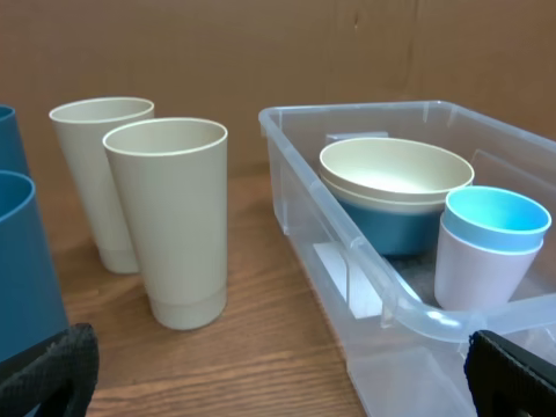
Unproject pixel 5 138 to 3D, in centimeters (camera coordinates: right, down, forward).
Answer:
(-23.6, -6.1, 32.8)

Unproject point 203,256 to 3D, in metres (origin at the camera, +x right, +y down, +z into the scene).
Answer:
(-0.059, 0.038, 0.300)

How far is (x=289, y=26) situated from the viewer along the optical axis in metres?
0.543

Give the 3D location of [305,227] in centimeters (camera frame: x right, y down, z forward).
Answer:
(2.7, 1.9, 37.6)

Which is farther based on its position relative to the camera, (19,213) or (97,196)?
(97,196)

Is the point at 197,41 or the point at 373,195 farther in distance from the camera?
the point at 197,41

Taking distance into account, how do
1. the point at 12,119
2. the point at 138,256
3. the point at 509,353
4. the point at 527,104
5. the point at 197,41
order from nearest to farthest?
1. the point at 509,353
2. the point at 138,256
3. the point at 12,119
4. the point at 197,41
5. the point at 527,104

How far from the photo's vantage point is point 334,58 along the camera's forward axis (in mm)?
579

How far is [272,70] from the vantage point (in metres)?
0.567

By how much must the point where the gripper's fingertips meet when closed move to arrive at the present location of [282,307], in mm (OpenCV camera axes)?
(3, 60, 264)

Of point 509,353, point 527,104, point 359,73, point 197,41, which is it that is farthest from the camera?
point 527,104

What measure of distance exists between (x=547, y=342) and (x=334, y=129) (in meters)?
0.367

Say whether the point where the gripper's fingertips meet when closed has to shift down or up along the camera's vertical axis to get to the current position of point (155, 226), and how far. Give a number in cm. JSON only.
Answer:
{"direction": "up", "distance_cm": 2.1}

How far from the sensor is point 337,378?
290 mm

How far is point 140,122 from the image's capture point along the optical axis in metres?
0.311

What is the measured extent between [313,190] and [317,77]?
364 millimetres

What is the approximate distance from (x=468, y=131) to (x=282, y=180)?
253 mm

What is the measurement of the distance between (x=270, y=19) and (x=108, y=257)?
0.387m

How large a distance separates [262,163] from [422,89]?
0.989 feet

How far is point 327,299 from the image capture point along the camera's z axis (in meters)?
0.334

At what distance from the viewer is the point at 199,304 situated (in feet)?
1.058

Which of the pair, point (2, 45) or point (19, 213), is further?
point (2, 45)

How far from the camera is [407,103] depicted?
522mm

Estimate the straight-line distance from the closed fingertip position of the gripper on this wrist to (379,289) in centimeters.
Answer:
10.4

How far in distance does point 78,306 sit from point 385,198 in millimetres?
310

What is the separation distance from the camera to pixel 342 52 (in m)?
0.578

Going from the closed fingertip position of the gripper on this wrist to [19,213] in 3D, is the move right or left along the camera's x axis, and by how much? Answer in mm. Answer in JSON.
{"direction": "left", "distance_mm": 122}
